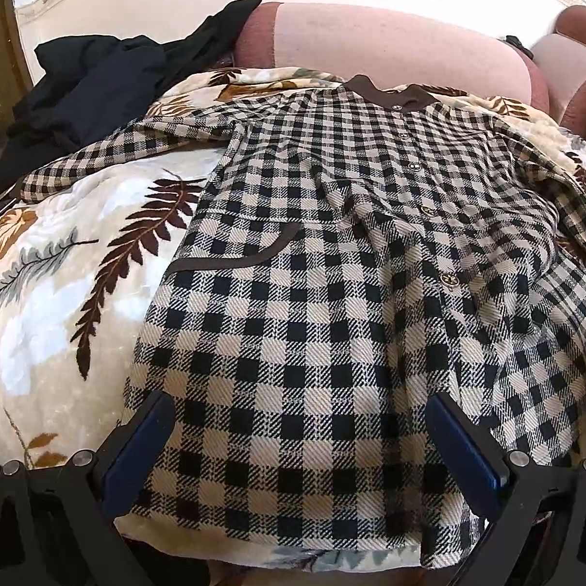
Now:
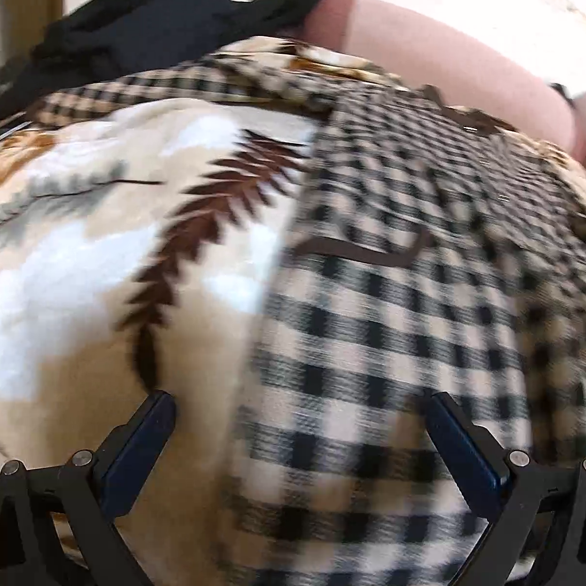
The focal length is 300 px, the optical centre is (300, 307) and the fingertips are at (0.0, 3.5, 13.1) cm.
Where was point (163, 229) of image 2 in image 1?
[96, 274]
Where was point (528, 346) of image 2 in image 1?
[391, 314]
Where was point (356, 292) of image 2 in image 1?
[205, 293]
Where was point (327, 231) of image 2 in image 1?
[191, 252]
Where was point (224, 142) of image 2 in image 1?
[138, 198]
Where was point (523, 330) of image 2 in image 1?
[388, 299]
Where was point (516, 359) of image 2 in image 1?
[367, 328]
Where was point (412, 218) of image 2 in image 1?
[281, 218]
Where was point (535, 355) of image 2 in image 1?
[395, 322]
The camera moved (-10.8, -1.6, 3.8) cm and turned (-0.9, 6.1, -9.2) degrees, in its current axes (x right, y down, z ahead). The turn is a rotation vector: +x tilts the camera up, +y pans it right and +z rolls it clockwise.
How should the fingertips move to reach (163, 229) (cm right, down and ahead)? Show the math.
Same point in image 1: (96, 274)
Lens distortion: too large to triangulate
Depth by eye ≈ 15.0 cm
Right of the camera ≈ -7.6 cm
Down from the camera ≈ -4.3 cm
From the fingertips = (right, down, depth) - fingertips = (-7.6, -4.3, 15.0) - (0.0, 3.5, 13.1) = (-7.6, -7.8, 1.9) cm
Between the fingers? no
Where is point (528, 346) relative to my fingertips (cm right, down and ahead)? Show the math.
Same point in image 1: (391, 314)
Lens distortion: too large to triangulate
Depth by eye ≈ 14.8 cm
Right of the camera ≈ 14.4 cm
Down from the camera ≈ 2.5 cm
From the fingertips = (right, down, depth) - fingertips = (14.4, 2.5, 14.8) - (0.0, 3.5, 13.1) = (14.4, -1.0, 1.7) cm
Between the fingers? no
